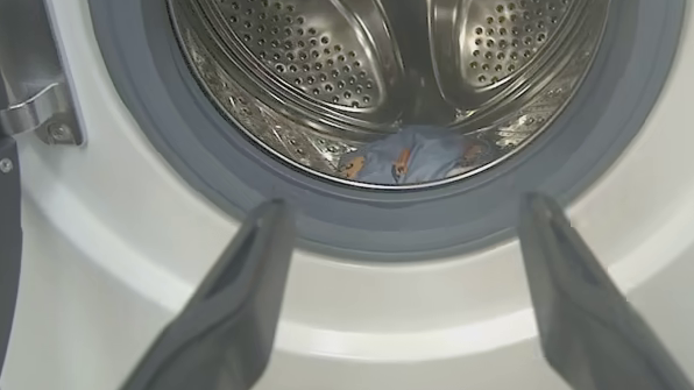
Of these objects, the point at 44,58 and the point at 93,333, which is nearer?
the point at 44,58

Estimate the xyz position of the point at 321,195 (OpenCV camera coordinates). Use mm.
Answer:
(-17, 0, 417)

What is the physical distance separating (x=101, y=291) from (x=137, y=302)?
2.3 centimetres

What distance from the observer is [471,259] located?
1.336 ft

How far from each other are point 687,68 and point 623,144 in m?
0.060

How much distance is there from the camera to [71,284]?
40.3 centimetres

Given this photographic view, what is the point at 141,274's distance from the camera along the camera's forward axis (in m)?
0.407

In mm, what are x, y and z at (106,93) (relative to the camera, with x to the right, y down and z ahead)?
(-132, -57, 333)

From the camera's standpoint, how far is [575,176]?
1.180 ft

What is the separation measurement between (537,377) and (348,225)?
0.627ft

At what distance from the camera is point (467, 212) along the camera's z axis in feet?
1.286

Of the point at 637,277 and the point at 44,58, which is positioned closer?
the point at 44,58

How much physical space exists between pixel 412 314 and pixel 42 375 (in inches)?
10.55

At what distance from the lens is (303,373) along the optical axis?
450mm

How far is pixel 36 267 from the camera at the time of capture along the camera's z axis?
396mm

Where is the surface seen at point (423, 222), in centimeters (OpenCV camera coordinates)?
(5.2, 1.9, 39.7)

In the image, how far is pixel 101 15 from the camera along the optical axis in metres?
0.306

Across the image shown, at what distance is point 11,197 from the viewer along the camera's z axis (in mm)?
318

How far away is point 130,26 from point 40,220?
5.47 inches

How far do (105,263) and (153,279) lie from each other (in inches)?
1.27
